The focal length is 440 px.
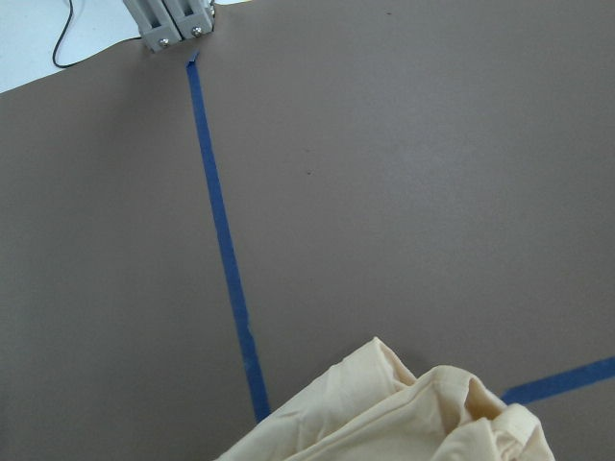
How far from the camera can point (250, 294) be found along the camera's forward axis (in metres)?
0.303

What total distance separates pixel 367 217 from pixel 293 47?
0.610 feet

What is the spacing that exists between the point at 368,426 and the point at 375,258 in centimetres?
10.4

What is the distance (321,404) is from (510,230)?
162 millimetres

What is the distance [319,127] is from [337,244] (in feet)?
0.341

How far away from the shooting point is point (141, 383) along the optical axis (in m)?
0.290

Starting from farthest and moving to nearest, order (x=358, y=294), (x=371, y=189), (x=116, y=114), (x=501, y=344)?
(x=116, y=114)
(x=371, y=189)
(x=358, y=294)
(x=501, y=344)

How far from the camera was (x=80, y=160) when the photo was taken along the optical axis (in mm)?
387

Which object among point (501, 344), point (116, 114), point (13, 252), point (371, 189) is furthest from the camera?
point (116, 114)

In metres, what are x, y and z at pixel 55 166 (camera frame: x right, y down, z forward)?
(-0.223, -0.055, 0.390)

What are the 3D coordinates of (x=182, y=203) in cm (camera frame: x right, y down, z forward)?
(-9.9, -2.0, 34.7)

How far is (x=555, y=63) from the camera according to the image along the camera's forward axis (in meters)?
0.338

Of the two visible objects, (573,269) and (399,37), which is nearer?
(573,269)

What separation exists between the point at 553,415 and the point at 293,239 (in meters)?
0.187

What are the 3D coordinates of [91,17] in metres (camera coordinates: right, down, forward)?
(-0.321, -0.313, 0.655)

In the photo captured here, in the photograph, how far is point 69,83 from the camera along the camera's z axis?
434mm

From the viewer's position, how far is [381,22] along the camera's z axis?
392 millimetres

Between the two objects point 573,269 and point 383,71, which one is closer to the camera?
point 573,269

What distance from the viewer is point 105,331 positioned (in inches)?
12.24

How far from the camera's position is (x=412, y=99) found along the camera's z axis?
0.349m

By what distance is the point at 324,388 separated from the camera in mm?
259

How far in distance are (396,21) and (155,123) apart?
229 mm

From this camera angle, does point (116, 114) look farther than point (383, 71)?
Yes
